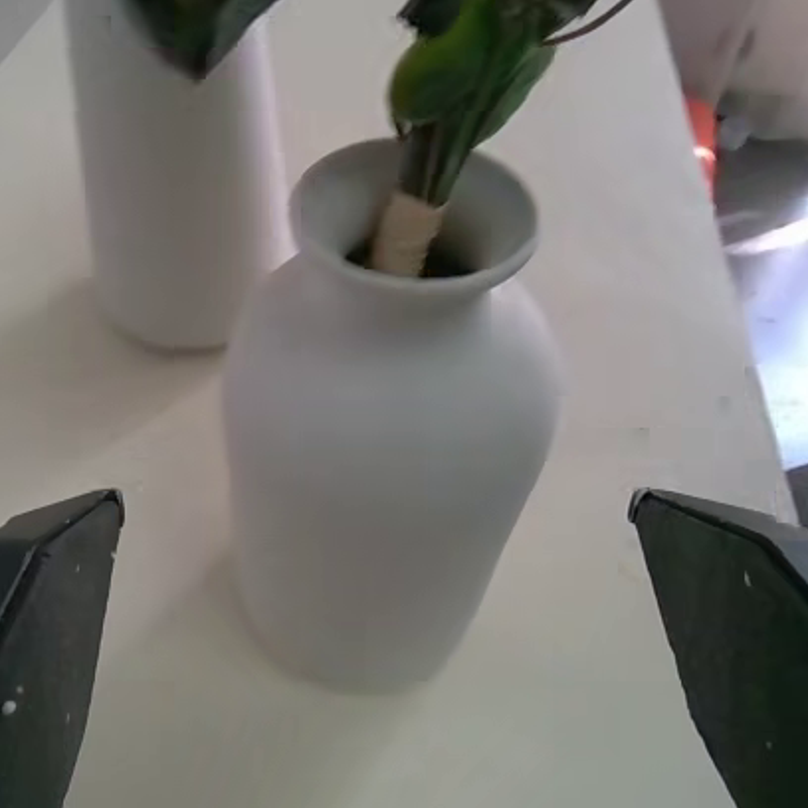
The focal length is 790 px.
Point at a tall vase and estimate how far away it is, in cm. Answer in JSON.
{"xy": [391, 401], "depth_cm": 15.7}
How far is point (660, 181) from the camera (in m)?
0.395
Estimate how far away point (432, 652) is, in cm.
22.8
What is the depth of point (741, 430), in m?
0.296
